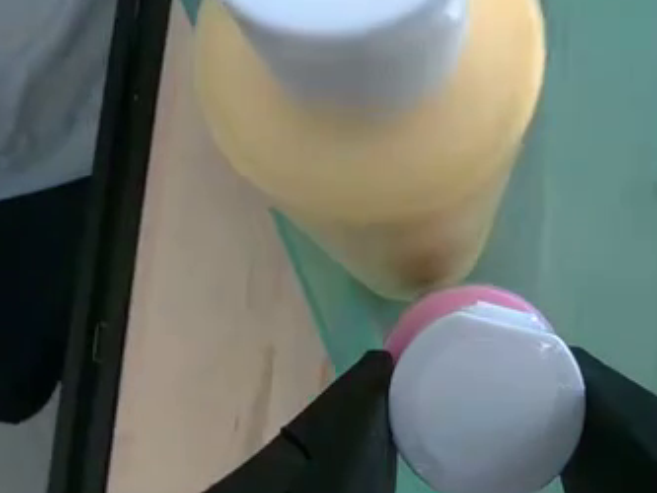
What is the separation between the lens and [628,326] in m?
0.20

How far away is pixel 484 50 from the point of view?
8.4 cm

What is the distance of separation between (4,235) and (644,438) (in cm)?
50.2

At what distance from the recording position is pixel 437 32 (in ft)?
0.22

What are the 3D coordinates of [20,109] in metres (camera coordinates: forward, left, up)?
(0.398, 0.172, 0.077)

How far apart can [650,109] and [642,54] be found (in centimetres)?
2.1

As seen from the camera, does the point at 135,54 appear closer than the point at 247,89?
No

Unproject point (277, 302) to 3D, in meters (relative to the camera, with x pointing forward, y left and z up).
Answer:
(0.225, 0.017, -0.019)

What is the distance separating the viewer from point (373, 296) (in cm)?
21.8

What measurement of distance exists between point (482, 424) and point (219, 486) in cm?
3.7

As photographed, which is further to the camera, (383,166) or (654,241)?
(654,241)

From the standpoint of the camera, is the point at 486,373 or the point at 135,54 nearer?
the point at 486,373

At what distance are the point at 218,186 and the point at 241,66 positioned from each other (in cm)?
14.7

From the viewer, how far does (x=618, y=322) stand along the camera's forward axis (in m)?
0.20

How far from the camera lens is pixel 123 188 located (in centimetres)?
24.1

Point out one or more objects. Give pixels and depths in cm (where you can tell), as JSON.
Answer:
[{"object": "yellow bottle", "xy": [371, 111]}, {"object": "white cap", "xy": [486, 403], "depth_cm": 8.5}, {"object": "small pink bottle", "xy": [444, 318], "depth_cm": 9.0}]

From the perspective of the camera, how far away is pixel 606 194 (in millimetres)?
211

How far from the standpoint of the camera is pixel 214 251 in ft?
0.76
